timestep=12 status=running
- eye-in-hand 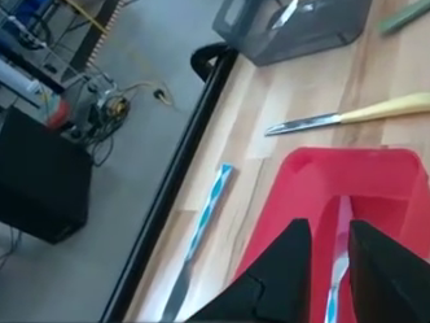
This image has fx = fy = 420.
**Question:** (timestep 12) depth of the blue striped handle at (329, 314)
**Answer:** About 28 centimeters.

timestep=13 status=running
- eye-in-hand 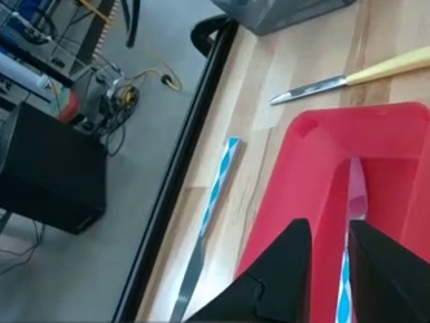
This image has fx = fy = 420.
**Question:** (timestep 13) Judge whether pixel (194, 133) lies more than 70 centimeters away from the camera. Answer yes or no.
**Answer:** no

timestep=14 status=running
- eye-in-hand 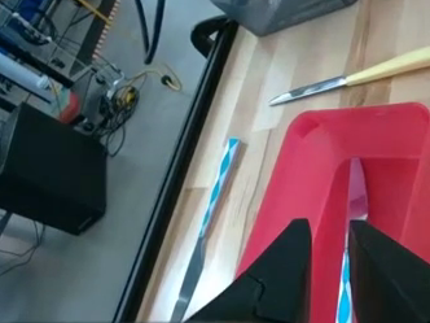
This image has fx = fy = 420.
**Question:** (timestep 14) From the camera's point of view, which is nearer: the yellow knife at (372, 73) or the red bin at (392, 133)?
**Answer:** The red bin is closer.

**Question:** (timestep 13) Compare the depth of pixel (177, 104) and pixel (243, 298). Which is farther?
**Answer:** Pixel (177, 104) is deeper.

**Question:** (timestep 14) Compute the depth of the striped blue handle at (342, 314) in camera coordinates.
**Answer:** The depth is 24 centimeters.

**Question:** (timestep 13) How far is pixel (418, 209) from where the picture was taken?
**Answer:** Estimated at 25 centimeters.

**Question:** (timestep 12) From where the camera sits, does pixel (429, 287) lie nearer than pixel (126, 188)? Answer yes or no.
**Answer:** yes

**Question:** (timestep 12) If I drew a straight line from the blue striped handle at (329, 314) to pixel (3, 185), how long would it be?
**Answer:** About 234 centimeters, straight-line.

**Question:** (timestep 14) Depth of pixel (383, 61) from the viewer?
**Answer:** Pixel (383, 61) sits about 40 centimeters away.

